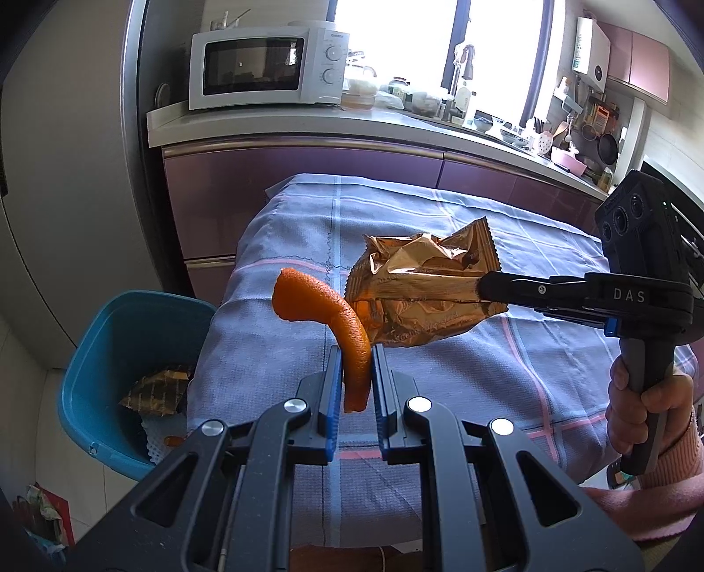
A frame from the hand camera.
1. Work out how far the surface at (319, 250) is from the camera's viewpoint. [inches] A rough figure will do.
Somewhere near 10 inches.
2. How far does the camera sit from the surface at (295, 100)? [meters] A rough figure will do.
It's roughly 0.61 meters from the lens.
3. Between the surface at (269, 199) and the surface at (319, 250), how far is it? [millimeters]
About 248 millimeters.
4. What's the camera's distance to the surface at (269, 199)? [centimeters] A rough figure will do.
Roughly 45 centimeters from the viewpoint.
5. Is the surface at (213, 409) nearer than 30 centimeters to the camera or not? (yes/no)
Yes
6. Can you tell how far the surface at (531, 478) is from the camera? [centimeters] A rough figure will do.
It's 5 centimeters away.
